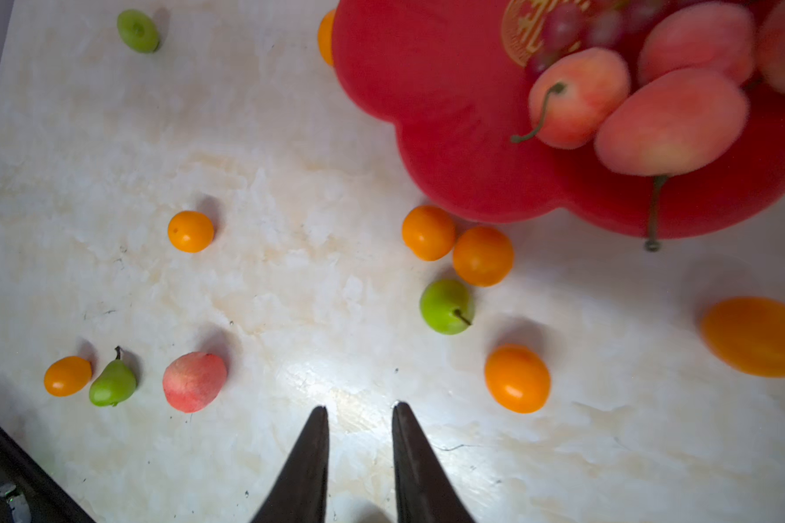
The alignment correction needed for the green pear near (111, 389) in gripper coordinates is 20.9 centimetres left and 12.5 centimetres down.
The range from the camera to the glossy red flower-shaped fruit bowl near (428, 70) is 19.0 centimetres.
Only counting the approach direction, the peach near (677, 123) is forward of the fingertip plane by 6.1 centimetres.
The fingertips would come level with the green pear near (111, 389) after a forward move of 11.6 centimetres.
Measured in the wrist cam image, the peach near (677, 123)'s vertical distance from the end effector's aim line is 7.7 centimetres up.
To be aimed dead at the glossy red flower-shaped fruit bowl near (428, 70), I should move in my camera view up.
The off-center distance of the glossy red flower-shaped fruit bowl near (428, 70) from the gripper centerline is 4.7 centimetres right.
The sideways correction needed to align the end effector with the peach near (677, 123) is 12.6 centimetres right.
